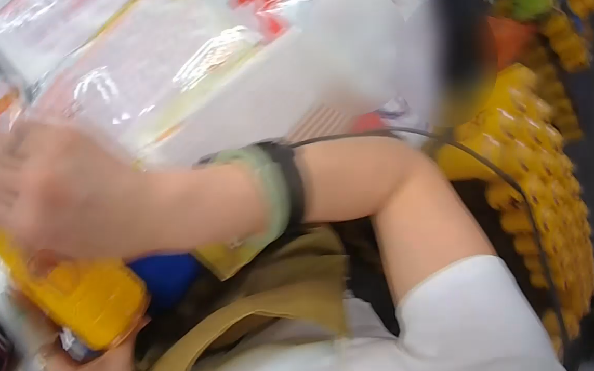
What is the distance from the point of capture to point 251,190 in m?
0.21

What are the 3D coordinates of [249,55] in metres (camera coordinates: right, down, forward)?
(-0.059, -0.165, 0.382)

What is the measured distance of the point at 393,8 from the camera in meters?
0.46

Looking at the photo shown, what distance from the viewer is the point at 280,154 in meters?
0.23

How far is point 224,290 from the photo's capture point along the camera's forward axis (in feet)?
1.33

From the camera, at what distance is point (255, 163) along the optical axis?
8.42 inches

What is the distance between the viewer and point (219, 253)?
0.36m

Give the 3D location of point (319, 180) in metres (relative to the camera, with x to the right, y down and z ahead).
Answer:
(0.016, -0.004, 0.229)

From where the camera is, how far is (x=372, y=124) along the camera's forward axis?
0.45 m

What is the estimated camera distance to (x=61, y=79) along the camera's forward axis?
29.6 cm

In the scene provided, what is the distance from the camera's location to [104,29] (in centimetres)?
31.9
